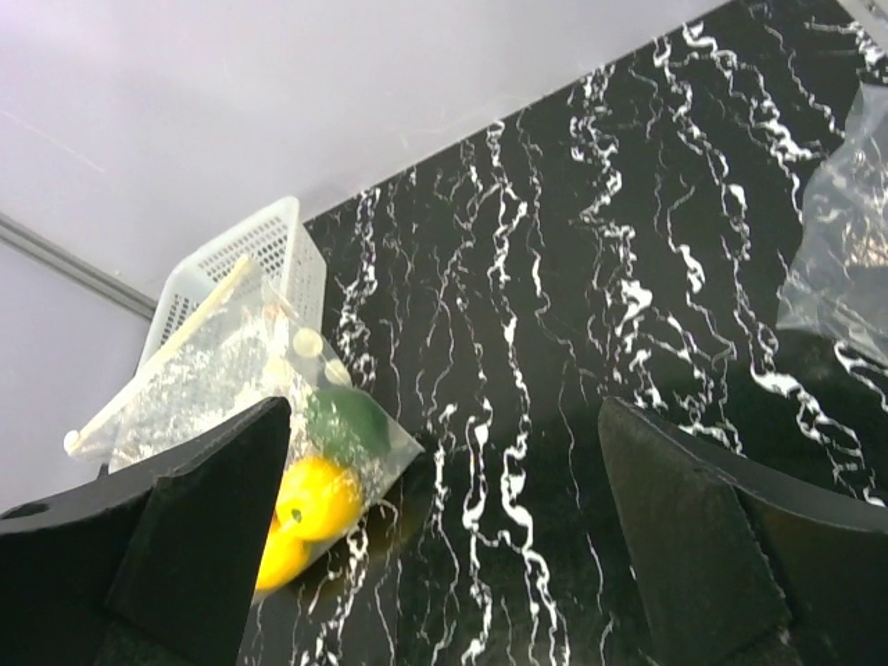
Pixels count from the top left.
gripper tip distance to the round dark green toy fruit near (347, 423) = 35.6 cm
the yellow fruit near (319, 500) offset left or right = left 11.3 cm
